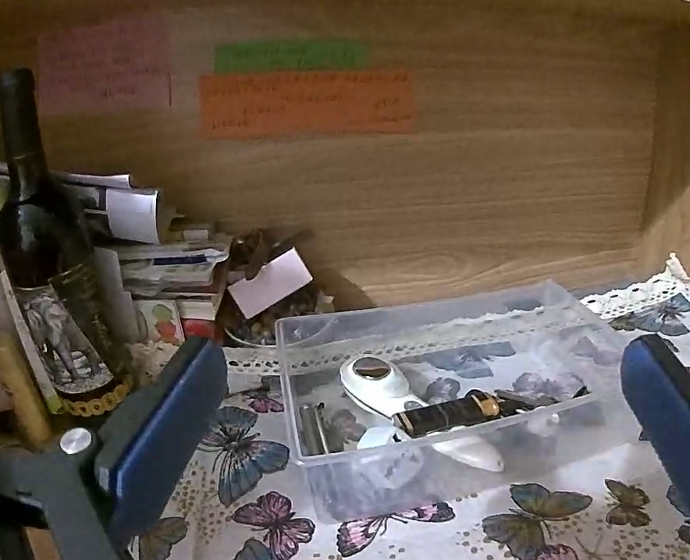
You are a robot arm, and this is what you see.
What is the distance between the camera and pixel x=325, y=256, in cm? 49.9cm
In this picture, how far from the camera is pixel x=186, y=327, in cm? 39.2cm
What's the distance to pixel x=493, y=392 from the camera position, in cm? 39.6cm
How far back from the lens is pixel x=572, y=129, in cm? 47.0cm
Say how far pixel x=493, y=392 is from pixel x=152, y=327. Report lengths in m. 0.294m
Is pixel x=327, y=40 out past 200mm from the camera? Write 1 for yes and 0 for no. 1
